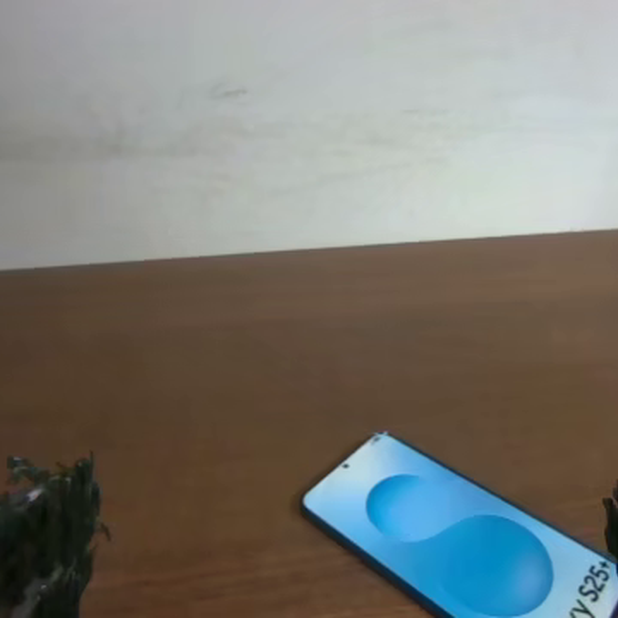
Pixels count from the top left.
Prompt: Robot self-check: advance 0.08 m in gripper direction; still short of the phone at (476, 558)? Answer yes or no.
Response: Yes

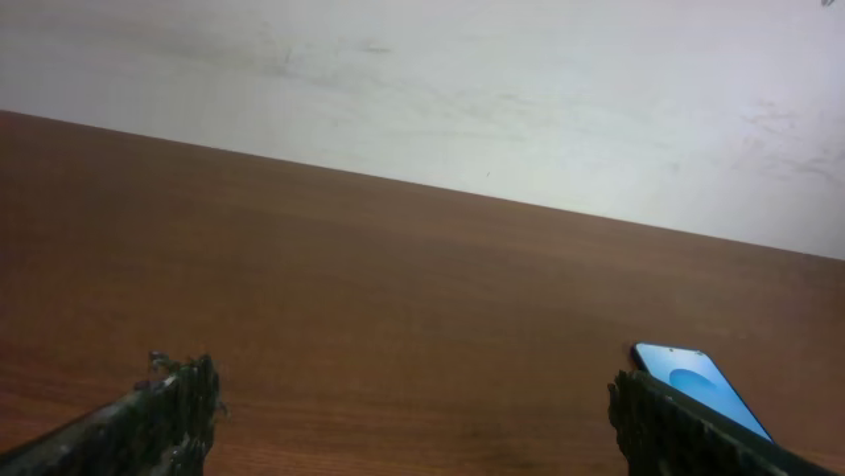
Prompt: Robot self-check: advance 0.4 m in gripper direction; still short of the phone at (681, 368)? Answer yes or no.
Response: No

